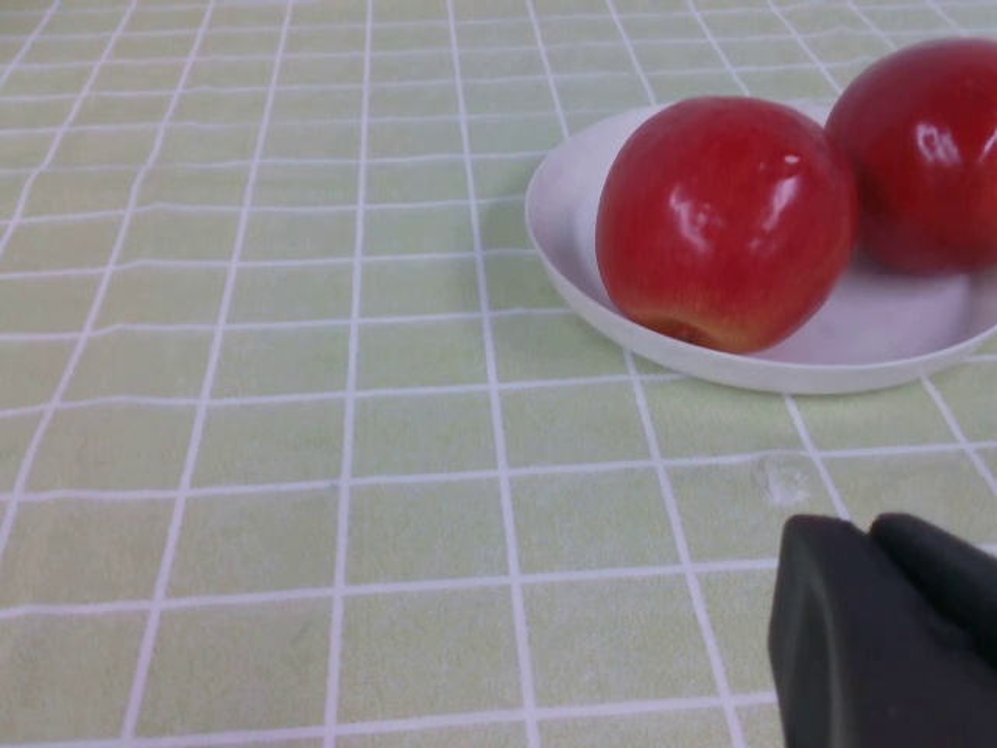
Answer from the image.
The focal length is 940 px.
**Set the gripper width for the apple seen at (728, 217): how wide is it?**
8.0 centimetres.

**The apple seen at (728, 217) or the white plate seen at (888, 328), which one's closer?**
The apple.

